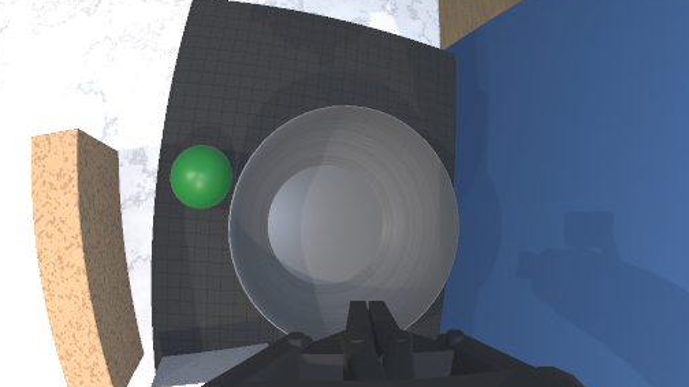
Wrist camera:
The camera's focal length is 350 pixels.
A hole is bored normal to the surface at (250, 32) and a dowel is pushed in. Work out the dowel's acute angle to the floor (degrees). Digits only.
90

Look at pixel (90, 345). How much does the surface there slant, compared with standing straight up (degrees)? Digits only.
90

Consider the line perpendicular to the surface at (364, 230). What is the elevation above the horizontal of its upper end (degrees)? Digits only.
90

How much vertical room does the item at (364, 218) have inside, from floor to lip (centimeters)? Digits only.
9.9

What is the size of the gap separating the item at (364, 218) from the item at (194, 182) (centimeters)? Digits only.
1.6

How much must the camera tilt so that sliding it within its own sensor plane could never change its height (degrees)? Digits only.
19

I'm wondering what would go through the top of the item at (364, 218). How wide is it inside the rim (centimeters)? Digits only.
23.3

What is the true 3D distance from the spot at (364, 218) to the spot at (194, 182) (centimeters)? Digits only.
21.0

